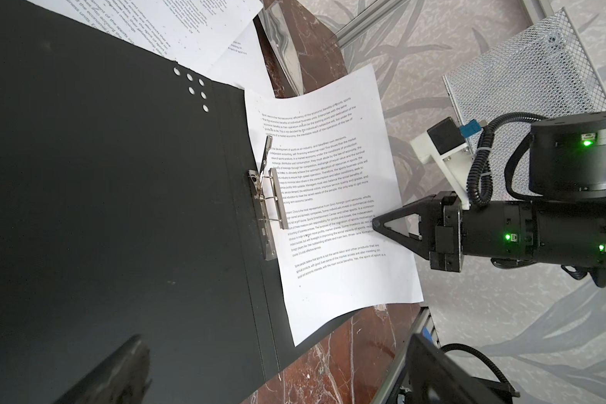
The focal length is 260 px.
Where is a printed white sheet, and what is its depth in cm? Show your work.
Location: (328, 210)
Endpoints: (267, 218), (399, 190)
Size in pixels = √((399 - 267)² + (218 - 190)²) = 135 px
Actual size ≈ 17.7 cm
Distance = focal length × actual size / size in pixels = 260 × 17.7 / 135 = 34.1 cm
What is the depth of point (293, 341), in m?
0.287
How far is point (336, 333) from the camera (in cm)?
35.0
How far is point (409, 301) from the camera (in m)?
0.344
